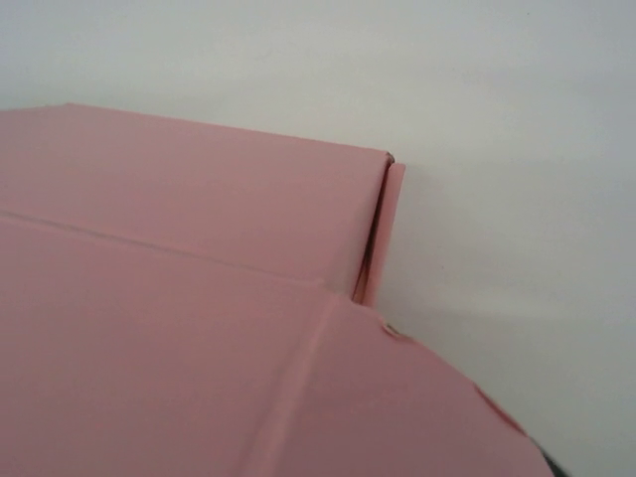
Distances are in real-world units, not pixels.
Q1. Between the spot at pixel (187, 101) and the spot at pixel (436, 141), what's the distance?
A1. Roughly 0.143 metres.

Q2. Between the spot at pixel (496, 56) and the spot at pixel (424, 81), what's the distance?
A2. Roughly 0.048 metres.

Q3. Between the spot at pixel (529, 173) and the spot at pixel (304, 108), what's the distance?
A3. Roughly 0.120 metres.

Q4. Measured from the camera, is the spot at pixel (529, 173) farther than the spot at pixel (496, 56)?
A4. Nope.

